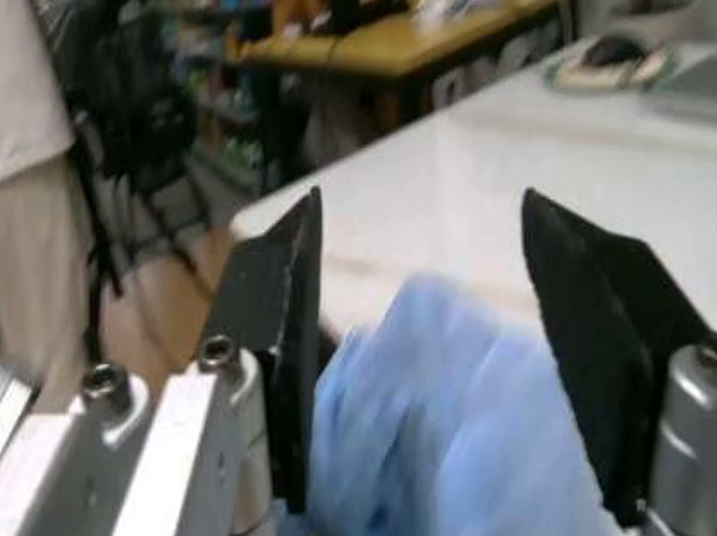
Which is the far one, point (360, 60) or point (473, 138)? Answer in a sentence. Looking at point (360, 60) and point (473, 138), the one further back is point (360, 60).
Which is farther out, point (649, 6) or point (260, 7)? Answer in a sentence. Comparing point (649, 6) with point (260, 7), the object at greater depth is point (260, 7).
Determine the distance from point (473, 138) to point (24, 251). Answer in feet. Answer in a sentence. Point (473, 138) and point (24, 251) sit about 3.2ft from each other.
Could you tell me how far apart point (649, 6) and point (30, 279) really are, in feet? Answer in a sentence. Point (30, 279) lies at a distance from point (649, 6) of about 8.3ft.
